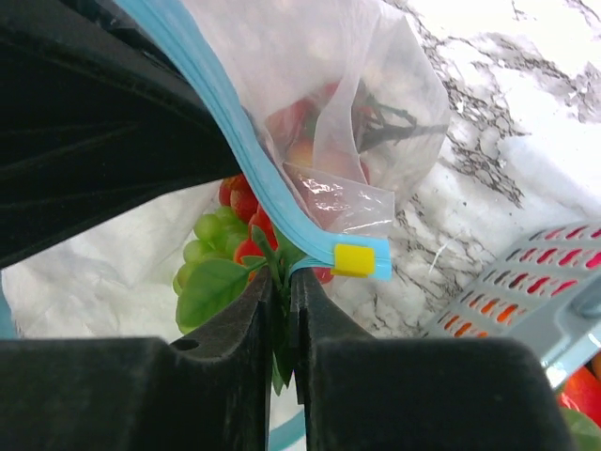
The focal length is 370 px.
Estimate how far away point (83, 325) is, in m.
0.313
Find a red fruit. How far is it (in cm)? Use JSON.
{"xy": [242, 201], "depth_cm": 18.9}
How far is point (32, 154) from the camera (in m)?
0.071
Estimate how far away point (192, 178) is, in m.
0.103
